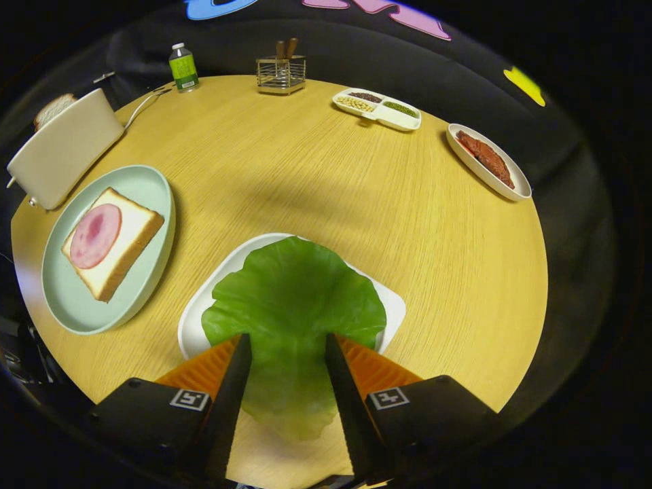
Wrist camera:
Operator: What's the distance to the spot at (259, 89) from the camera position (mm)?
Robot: ~335 mm
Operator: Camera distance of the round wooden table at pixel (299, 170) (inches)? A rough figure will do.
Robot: ~10 in
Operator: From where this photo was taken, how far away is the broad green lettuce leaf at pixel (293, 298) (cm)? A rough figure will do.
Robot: ~15 cm
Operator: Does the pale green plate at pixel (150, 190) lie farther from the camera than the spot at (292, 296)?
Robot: Yes
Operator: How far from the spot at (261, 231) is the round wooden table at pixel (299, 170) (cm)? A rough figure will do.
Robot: ~10 cm
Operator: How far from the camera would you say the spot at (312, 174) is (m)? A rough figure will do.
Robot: ~0.24 m
